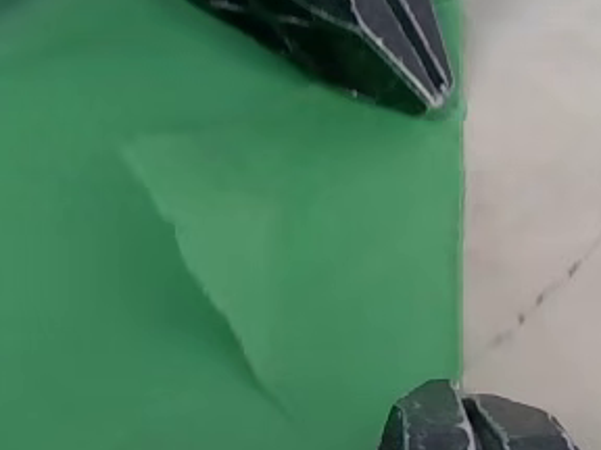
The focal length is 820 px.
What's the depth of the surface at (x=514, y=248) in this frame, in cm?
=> 11.2 cm
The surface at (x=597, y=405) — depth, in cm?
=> 9.8 cm
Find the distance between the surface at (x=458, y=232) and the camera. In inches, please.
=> 4.4 in
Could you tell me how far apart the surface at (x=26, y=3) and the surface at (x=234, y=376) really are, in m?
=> 0.077 m
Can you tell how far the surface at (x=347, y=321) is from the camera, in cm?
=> 10.5 cm
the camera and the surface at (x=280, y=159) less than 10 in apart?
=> yes
